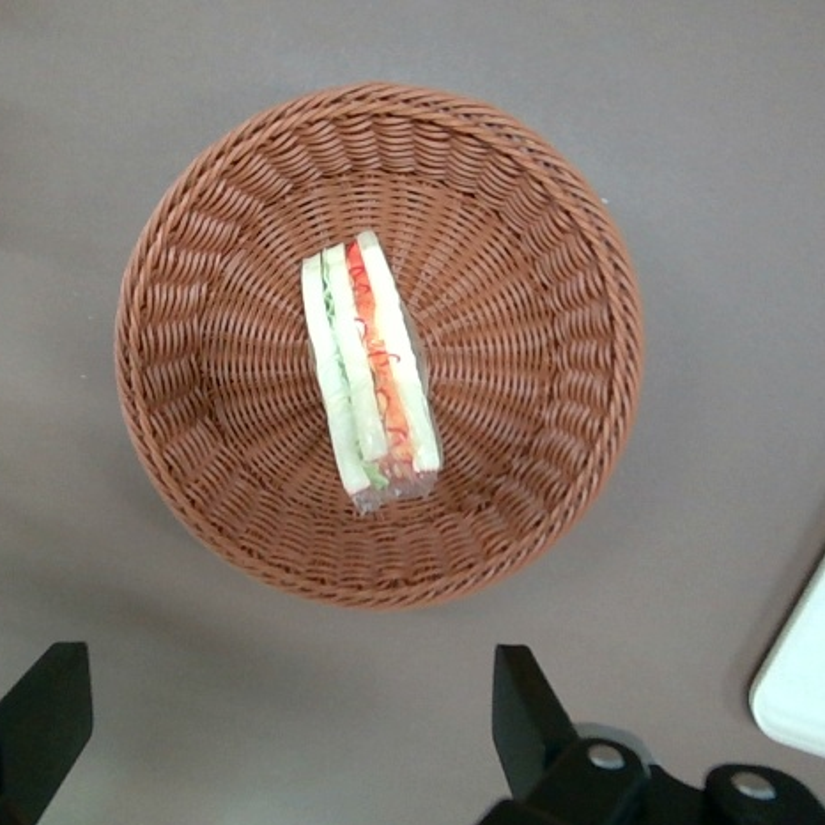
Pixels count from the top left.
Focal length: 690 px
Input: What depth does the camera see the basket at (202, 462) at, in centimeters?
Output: 43
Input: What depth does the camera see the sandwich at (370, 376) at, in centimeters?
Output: 34
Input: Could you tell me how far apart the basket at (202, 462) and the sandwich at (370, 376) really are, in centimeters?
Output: 14
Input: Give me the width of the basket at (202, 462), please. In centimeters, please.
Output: 29
